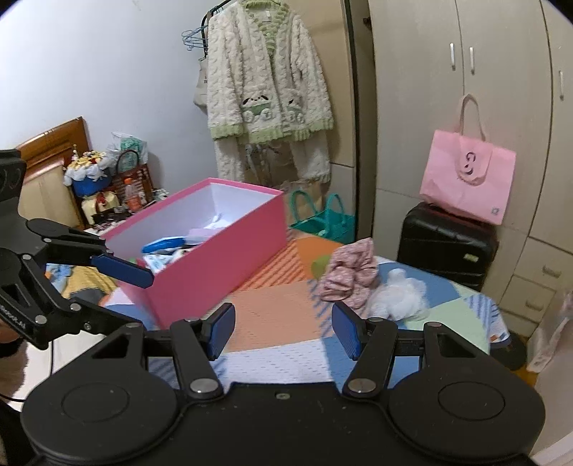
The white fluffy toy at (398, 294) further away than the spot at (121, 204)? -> nope
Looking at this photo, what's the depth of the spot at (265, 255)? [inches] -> 17.9 in
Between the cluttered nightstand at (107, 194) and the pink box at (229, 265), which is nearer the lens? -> the pink box
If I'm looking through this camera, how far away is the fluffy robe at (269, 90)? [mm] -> 900 mm
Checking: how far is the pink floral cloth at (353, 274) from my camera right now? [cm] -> 34.5 cm
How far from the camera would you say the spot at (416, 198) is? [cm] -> 96.5 cm
